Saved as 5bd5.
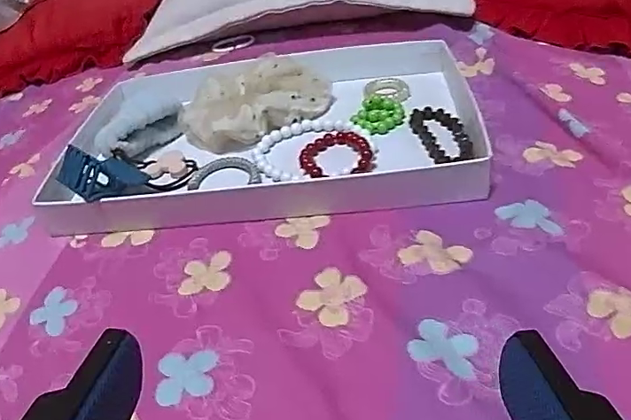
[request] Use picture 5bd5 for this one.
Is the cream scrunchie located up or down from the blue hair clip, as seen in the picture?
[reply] up
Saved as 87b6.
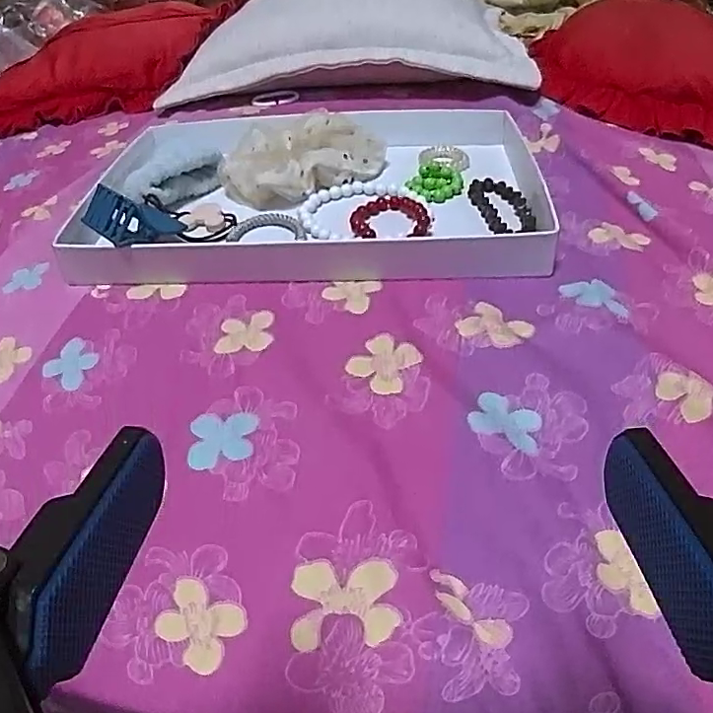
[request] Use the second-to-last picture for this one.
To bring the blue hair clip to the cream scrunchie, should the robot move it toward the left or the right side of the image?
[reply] right
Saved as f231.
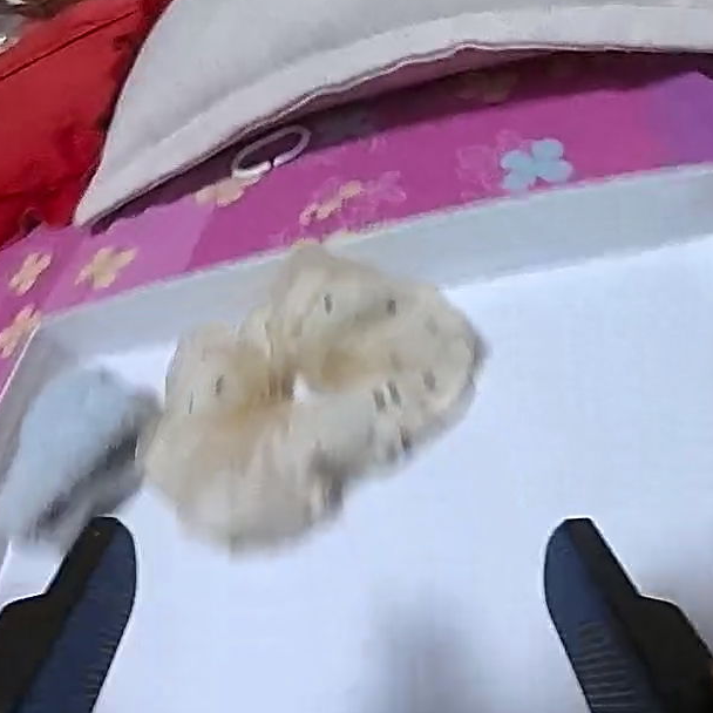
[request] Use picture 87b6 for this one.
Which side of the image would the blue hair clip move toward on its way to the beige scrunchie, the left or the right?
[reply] right
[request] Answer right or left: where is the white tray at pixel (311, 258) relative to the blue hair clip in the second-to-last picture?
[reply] right
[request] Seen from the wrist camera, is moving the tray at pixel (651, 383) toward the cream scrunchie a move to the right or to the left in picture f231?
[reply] left
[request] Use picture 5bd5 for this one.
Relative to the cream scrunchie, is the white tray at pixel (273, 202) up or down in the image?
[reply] down
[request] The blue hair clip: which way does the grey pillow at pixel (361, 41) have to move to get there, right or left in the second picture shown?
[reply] left
